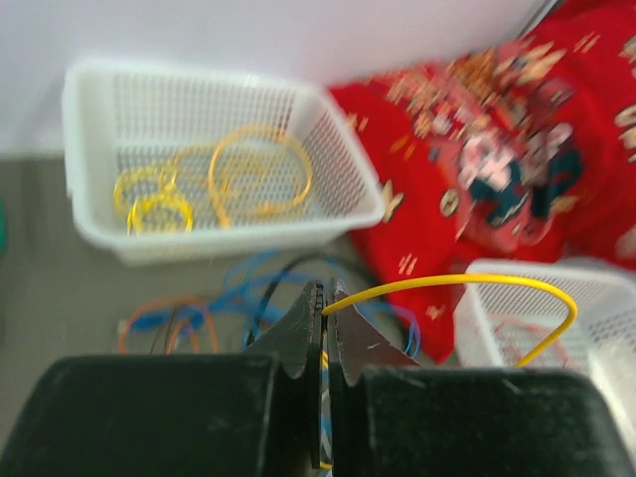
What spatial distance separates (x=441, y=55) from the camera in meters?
0.703

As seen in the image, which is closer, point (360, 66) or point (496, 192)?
point (496, 192)

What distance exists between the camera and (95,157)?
0.437 m

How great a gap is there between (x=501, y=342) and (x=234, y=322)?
39.3cm

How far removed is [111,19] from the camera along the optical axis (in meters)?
0.427

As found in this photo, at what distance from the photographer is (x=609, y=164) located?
56.0 centimetres

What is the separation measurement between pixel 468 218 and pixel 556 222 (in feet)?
0.694

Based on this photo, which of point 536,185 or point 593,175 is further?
point 536,185

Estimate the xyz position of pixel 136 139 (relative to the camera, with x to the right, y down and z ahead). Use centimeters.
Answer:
(-25.8, -13.8, 53.3)

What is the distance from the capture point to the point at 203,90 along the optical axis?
53.1 centimetres

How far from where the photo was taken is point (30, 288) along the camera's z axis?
0.388 m

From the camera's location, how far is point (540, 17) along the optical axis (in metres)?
0.695

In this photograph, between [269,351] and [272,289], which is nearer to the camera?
[269,351]

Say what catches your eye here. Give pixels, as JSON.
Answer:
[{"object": "yellow cable", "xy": [467, 278]}]

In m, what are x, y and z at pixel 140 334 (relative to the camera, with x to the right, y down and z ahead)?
(-0.190, 0.099, 0.401)

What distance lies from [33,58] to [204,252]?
28.4 centimetres

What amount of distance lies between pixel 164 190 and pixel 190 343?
20.7 cm

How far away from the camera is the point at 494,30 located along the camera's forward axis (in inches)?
27.75
